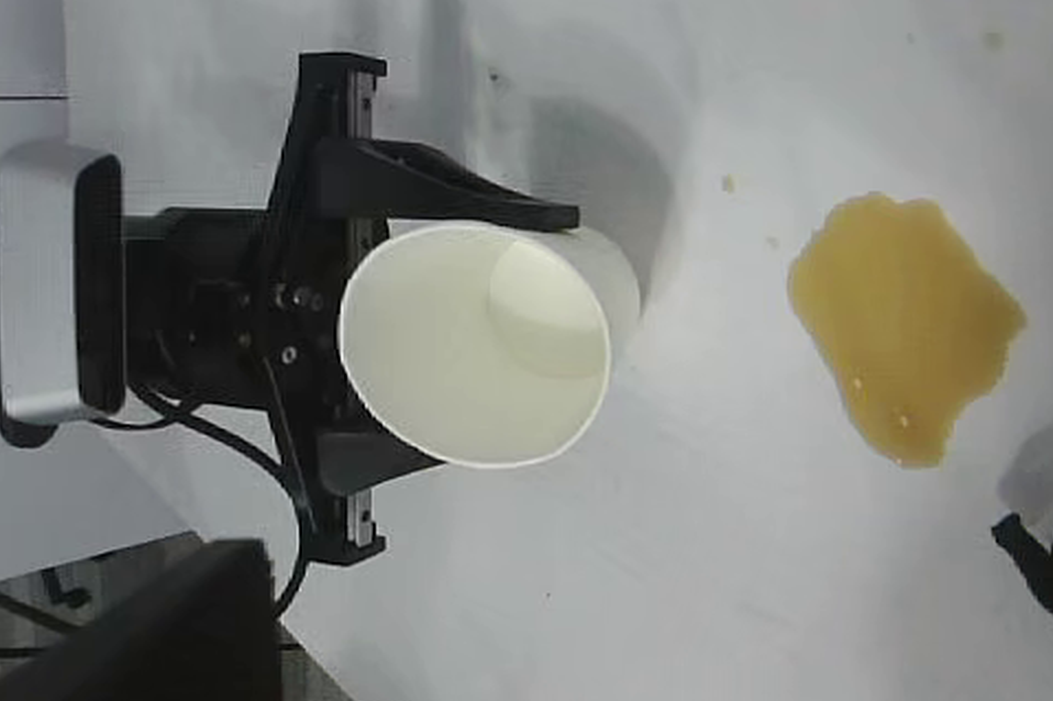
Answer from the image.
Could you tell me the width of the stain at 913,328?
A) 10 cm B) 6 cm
B
